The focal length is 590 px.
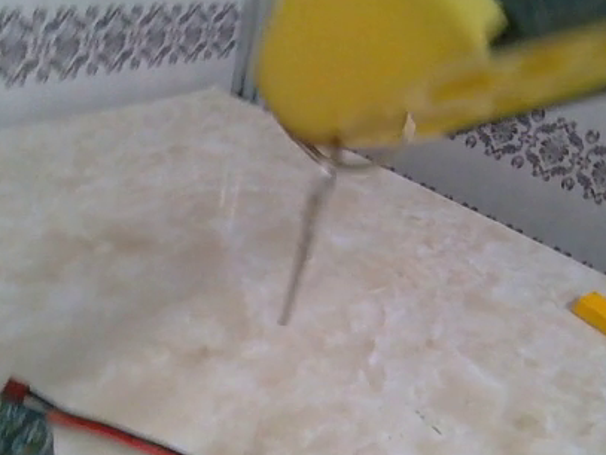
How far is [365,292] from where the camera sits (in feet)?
1.53

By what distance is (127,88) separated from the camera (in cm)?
69.9

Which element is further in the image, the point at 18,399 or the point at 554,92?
the point at 18,399

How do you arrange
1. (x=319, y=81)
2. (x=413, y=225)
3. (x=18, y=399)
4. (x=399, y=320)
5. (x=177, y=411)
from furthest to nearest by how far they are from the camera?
1. (x=413, y=225)
2. (x=399, y=320)
3. (x=177, y=411)
4. (x=18, y=399)
5. (x=319, y=81)

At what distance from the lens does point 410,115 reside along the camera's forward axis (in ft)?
0.31

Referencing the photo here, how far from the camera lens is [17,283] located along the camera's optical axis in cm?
38.7

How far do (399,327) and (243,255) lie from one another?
0.14 meters

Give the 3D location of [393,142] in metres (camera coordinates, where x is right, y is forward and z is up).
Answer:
(0.016, 0.108, 0.015)

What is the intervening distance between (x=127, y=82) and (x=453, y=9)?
675 millimetres

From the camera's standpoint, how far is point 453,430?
35.6cm

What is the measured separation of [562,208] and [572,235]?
3.3 centimetres

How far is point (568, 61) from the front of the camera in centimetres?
8.7

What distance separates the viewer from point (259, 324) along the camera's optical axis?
40.5 centimetres

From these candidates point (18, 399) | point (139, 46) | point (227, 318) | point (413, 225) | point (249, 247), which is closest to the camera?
point (18, 399)

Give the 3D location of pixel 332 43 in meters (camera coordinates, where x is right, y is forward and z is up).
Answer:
(0.004, 0.086, 0.026)

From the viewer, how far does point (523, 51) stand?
0.255ft

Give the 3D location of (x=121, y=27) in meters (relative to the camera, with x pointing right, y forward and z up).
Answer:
(-0.199, 0.659, 0.218)

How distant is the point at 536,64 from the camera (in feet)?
0.28

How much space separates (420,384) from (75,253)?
0.869ft

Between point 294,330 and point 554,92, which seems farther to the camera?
point 294,330

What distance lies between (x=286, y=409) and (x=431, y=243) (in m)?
0.27

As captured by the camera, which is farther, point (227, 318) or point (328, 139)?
point (227, 318)

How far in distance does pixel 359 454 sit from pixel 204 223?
25.0cm
